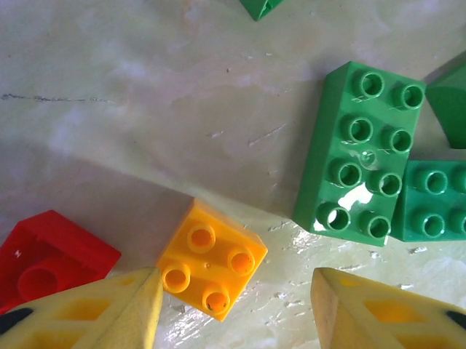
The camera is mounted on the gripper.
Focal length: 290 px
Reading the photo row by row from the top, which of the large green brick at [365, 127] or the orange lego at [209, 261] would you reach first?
the large green brick
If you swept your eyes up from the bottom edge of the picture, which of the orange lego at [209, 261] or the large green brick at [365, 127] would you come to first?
the orange lego
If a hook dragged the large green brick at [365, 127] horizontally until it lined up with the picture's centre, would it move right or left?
left
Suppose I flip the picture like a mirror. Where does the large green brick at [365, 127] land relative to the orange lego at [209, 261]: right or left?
left
